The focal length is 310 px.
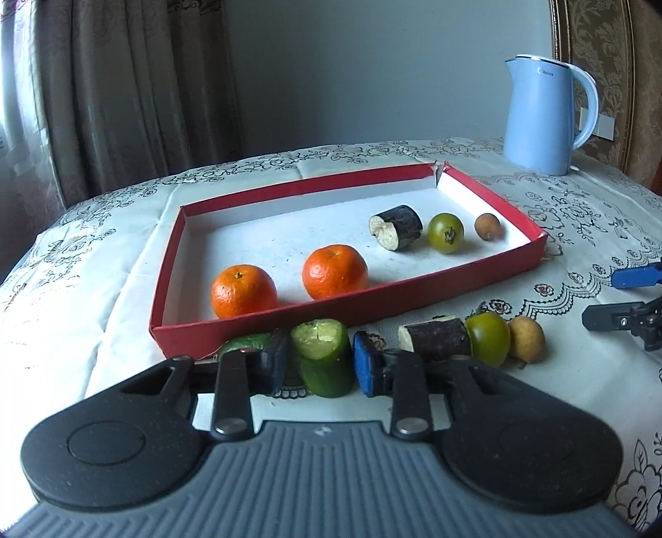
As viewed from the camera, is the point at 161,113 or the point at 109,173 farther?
the point at 161,113

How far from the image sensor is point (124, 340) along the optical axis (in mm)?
194

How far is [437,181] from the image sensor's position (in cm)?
37.0

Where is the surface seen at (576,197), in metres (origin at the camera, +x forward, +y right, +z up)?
(0.360, 0.405, 0.105)

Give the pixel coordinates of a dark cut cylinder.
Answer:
(439, 337)

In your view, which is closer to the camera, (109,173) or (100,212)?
(100,212)

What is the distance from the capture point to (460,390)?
7.3 centimetres

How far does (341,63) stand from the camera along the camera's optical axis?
971 millimetres

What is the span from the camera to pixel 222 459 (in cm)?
4.9

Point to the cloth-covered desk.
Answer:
[104, 315]

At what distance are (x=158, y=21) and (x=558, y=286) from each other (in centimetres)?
103.9

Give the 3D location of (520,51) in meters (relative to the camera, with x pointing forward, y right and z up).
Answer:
(0.713, 0.684, 0.734)

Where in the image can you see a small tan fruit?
[526, 338]

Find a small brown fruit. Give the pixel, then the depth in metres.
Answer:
[487,226], 0.261 metres

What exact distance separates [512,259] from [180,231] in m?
0.30

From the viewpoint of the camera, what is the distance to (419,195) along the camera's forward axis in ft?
1.17

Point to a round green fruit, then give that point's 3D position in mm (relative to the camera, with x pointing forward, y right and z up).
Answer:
[488, 338], at (147, 90, -41)

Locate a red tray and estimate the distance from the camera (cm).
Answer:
(414, 296), 19.4 cm

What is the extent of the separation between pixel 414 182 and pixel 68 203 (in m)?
0.68

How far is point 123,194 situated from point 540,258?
0.63m

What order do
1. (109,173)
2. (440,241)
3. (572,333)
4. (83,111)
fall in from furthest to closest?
1. (109,173)
2. (83,111)
3. (440,241)
4. (572,333)

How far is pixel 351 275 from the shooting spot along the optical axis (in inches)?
7.81

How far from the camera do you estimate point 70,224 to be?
0.38 meters
